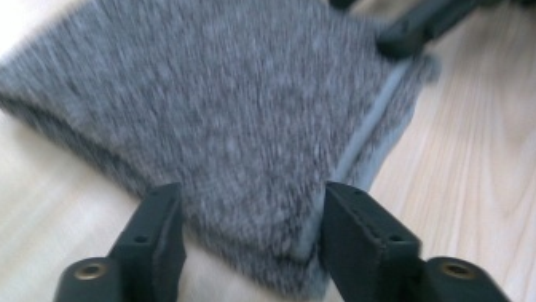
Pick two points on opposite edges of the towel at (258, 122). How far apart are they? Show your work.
Actual size ~ 12.9 cm
Endpoints: (56, 21), (371, 179)
Apparent size = sqrt((371 - 56)**2 + (179 - 21)**2) = 352 px
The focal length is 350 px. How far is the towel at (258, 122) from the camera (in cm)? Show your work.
Depth = focal length * actual size / apparent size = 350 * 12.9 / 352 = 12.8 cm
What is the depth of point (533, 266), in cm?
13.0
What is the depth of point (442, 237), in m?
0.132
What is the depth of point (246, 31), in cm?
14.7
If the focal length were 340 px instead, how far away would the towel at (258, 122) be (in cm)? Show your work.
Depth = focal length * actual size / apparent size = 340 * 12.9 / 352 = 12.5 cm
